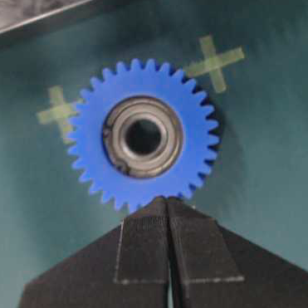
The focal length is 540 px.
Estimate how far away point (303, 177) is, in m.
0.23
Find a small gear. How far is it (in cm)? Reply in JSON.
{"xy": [143, 135], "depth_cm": 22.9}
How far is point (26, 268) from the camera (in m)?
0.25
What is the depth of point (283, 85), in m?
0.22
